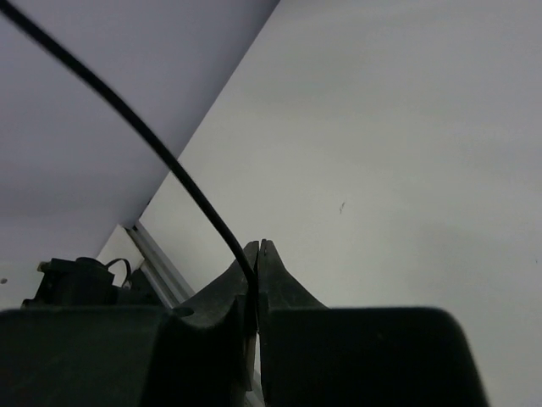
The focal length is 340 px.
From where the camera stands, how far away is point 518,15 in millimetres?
313

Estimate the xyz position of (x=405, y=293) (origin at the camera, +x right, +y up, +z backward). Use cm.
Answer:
(10.7, -7.1, -26.9)

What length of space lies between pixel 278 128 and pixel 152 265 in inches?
12.03

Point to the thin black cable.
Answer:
[143, 136]

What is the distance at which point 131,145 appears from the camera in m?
0.683

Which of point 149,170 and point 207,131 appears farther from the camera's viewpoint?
point 149,170

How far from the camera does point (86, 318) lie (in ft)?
0.109

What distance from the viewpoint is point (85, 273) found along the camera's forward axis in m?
0.409

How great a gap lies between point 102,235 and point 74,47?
14.19 inches

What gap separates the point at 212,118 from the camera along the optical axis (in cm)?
66.1

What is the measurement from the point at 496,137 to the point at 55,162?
26.84 inches

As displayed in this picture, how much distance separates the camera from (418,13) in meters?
0.405

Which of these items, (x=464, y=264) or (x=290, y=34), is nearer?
(x=464, y=264)

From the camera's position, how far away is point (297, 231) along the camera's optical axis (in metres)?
0.376

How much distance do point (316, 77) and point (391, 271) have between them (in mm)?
318

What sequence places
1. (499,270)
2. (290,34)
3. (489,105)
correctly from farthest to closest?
(290,34)
(489,105)
(499,270)

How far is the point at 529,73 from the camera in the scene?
0.281 meters

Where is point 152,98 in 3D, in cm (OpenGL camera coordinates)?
(-24.6, 21.8, -67.8)
